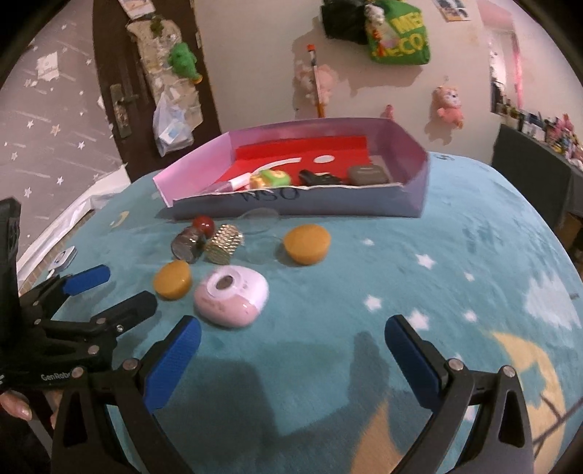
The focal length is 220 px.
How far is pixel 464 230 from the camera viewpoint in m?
0.17

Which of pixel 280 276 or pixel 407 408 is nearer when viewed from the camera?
pixel 407 408

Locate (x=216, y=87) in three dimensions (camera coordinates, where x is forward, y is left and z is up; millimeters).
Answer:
(1084, 485, 1061)

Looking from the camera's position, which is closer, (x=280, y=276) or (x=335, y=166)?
(x=280, y=276)

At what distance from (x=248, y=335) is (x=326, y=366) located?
55 mm

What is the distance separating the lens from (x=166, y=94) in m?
0.74

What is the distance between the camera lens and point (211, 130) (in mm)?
1201

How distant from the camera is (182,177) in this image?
289mm

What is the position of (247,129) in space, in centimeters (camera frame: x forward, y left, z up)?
(37.9, 8.6, 23.9)

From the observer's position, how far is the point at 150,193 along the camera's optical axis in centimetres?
41.2

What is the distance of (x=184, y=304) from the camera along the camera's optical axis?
6.51 inches

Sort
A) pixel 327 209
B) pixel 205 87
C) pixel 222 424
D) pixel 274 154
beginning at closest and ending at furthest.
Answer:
pixel 222 424 → pixel 327 209 → pixel 274 154 → pixel 205 87

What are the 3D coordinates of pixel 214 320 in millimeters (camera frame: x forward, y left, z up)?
(137, 51, -44)

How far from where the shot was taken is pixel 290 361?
121mm

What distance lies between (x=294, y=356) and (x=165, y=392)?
0.254 feet

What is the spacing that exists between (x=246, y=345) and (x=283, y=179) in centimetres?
18.6

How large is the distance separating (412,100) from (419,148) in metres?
1.15

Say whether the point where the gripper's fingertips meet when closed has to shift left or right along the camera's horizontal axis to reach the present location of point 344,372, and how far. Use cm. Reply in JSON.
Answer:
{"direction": "right", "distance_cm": 2.8}

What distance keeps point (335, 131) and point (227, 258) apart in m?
0.30

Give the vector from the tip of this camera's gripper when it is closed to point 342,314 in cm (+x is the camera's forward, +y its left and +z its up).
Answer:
(1.0, -3.2, -0.4)

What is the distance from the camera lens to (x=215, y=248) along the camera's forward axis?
0.18 m

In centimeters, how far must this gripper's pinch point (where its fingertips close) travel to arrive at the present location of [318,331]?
2.0

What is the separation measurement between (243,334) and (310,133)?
0.36 meters

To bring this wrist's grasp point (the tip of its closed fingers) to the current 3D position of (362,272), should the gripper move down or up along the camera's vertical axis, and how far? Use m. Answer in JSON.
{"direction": "up", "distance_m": 0.022}

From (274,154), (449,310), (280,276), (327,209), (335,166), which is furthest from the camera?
(274,154)

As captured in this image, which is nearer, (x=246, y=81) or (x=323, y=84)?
(x=323, y=84)

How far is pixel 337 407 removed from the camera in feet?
0.31
